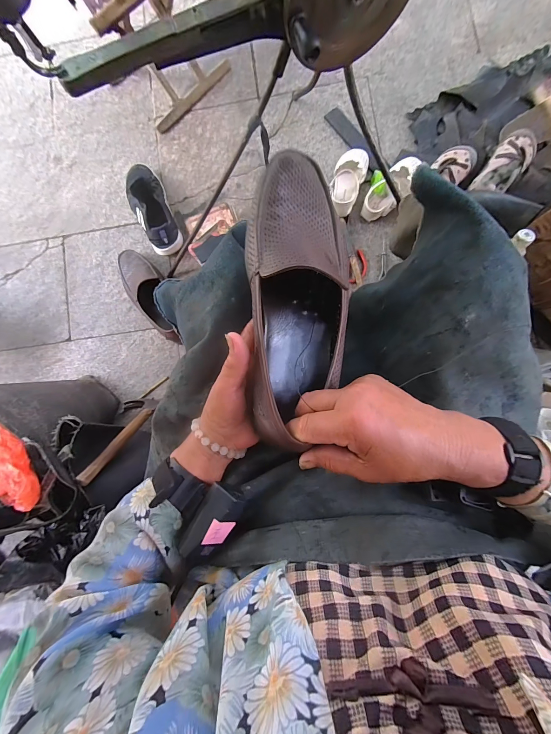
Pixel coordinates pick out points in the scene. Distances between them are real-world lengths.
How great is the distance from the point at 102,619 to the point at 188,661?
0.090 metres

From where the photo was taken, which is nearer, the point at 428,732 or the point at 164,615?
the point at 428,732

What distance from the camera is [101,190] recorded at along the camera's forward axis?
854 mm

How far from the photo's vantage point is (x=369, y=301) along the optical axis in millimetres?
419

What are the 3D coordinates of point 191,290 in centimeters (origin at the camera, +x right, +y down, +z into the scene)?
(-10.1, -9.1, 36.4)

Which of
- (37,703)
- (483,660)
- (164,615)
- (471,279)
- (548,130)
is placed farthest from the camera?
(548,130)

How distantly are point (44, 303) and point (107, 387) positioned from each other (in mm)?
304

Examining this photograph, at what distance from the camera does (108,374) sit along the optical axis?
824mm

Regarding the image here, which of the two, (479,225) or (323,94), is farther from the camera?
(323,94)

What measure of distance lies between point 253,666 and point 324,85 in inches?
44.46

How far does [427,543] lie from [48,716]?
277mm

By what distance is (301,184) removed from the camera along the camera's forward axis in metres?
0.292

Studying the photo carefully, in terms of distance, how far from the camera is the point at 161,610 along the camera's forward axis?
0.269 meters

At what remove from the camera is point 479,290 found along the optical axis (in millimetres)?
314

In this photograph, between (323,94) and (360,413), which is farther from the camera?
(323,94)

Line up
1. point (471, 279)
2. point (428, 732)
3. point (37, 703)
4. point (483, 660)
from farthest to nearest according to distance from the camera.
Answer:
1. point (471, 279)
2. point (37, 703)
3. point (483, 660)
4. point (428, 732)

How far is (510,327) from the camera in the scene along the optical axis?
0.311 m

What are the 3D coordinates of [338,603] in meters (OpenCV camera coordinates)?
(0.042, 0.157, 0.204)

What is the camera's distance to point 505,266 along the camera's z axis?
312 mm

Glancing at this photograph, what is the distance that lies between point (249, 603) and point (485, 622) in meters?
0.149

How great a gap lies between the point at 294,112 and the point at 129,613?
3.464ft

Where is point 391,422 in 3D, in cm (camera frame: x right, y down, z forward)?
(8.1, 3.9, 21.3)

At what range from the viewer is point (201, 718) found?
0.167 metres
